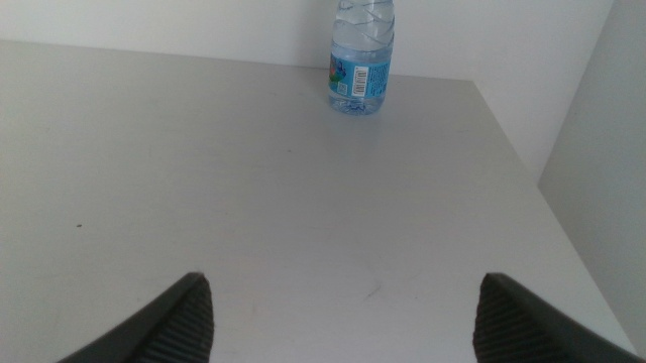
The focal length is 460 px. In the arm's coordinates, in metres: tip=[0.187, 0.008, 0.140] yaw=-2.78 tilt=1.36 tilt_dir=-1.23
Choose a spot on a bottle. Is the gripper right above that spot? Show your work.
Bottle: at (364, 24)
Spot straight below the gripper: below the image
Offset right in the image ≈ 0.038 m
Offset up in the image ≈ 0.397 m
Image right, in the arm's axes = (cos(yaw), sin(yaw)) = (cos(-2.78), sin(-2.78)) = (-0.935, -0.354)
Image up, in the arm's axes = (-sin(yaw), cos(yaw)) = (0.354, -0.935)
Move = offset right · image right + offset up · image up = 0.038 · (-0.935, -0.354) + 0.397 · (0.354, -0.935) = (0.105, -0.385) m
Target = tip + move = (0.187, 0.008) + (0.105, -0.385) = (0.292, -0.377) m
Length of the move = √(0.105² + (-0.385)²) = 0.399 m
Lined up (within 0.02 m)? 0.399 ≥ 0.02, so no
